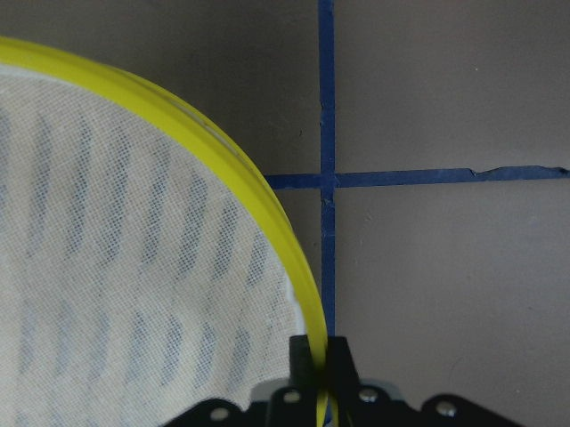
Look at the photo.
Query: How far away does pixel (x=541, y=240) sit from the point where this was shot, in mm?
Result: 293 mm
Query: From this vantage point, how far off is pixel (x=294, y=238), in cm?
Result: 14.1 cm
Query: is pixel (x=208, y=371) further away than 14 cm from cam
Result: yes
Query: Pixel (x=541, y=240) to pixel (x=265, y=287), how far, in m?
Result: 0.227 m
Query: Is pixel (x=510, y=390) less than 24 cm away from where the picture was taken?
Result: no
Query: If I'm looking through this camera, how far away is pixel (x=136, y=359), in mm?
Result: 183 mm
